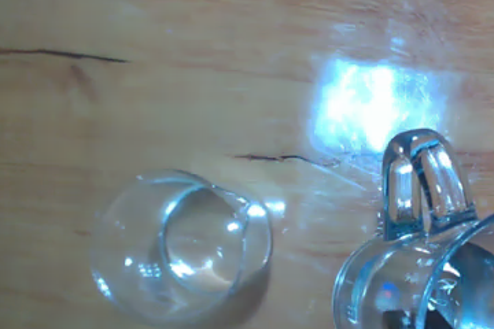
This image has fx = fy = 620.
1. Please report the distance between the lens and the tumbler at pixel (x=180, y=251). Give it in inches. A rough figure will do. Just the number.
18
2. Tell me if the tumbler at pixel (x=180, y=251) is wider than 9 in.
no
